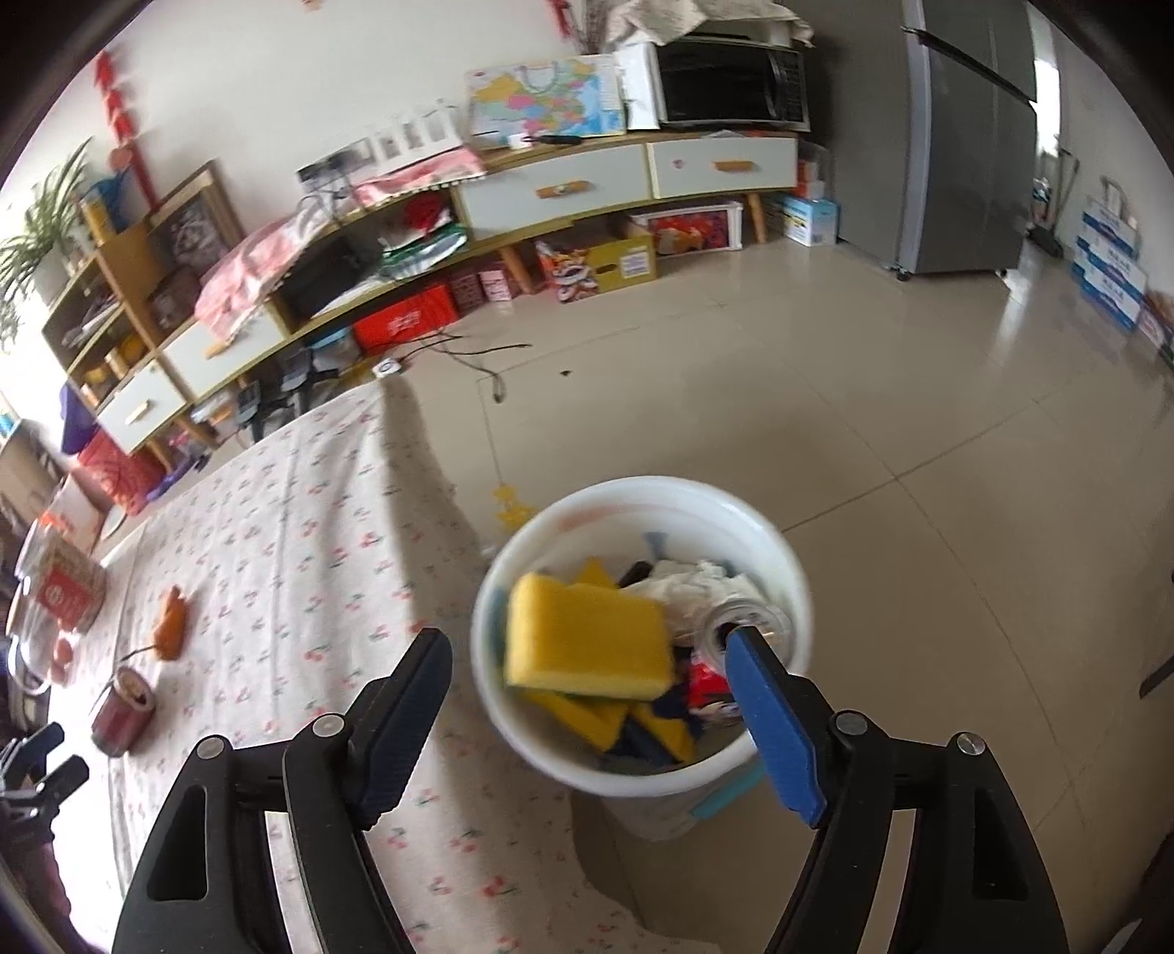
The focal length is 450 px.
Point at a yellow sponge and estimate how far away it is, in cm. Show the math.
Location: (580, 637)
Edge pixels: (507, 627), (670, 650)
Size in the image = sqrt((670 - 507)**2 + (650 - 627)**2) = 165 px
Physical size ~ 8.9 cm
Depth = focal length * physical size / size in the image = 450 * 8.9 / 165 = 24.3 cm
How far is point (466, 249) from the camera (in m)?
0.932
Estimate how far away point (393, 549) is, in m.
0.278
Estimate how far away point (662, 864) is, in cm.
37.5
